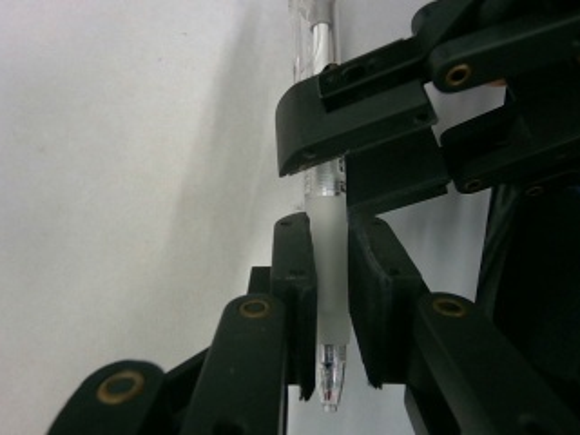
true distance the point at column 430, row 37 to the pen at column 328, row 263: 55 mm
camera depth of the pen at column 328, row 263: 87 mm
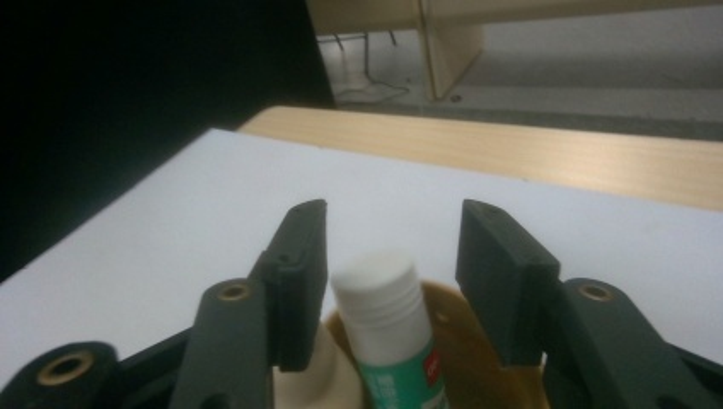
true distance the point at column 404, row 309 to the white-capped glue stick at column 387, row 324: 7 mm
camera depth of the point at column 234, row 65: 941 mm
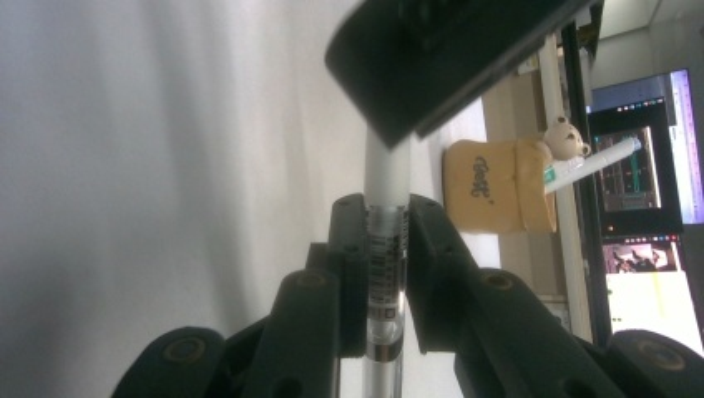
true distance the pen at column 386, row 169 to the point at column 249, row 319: 70 mm
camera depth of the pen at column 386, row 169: 88 mm
